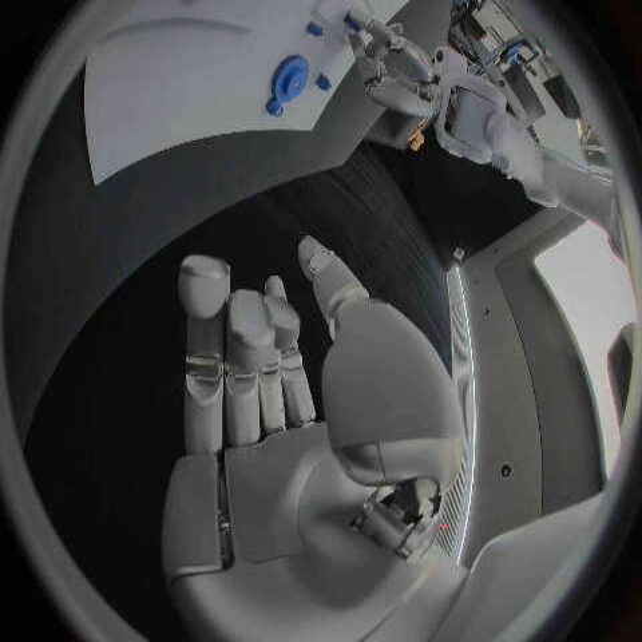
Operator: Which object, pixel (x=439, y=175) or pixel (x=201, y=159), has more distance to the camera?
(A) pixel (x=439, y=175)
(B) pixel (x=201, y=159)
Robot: (A) pixel (x=439, y=175)
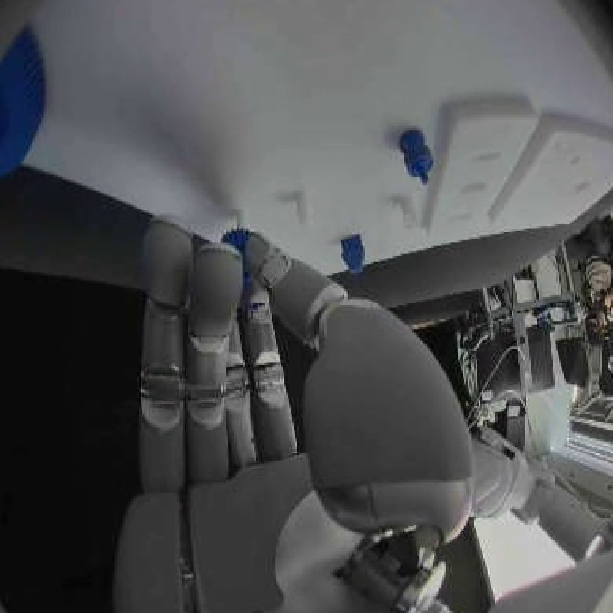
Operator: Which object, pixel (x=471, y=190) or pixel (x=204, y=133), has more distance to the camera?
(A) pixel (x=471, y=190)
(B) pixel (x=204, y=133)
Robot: (A) pixel (x=471, y=190)
